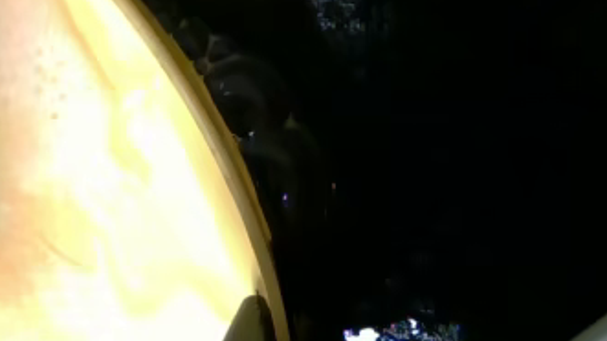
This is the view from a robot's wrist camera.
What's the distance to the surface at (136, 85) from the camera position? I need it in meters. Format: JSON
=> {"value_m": 0.091}
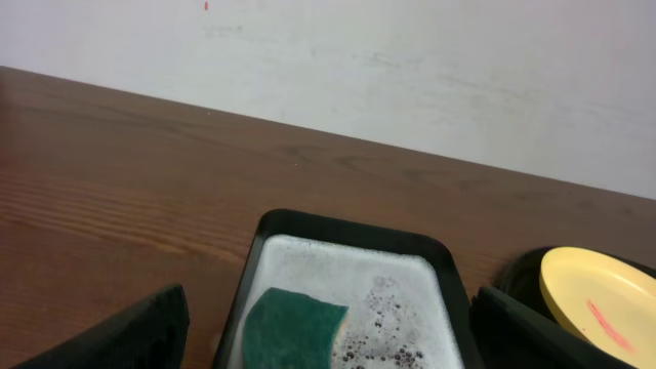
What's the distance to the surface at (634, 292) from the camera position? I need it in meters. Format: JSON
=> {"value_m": 0.383}
